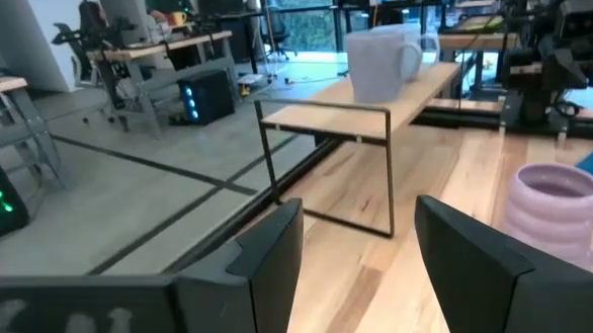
Q1. Swinging the camera to the left, is the lilac mug at <547, 185> lost from view later or earlier than the middle of the current shot?
A1. Earlier.

Q2. If someone wants to set a spoon beside the lilac mug at <547, 185> on the same side as the gripper, which side, left or right, in the camera's view should they use?
A2. Left.

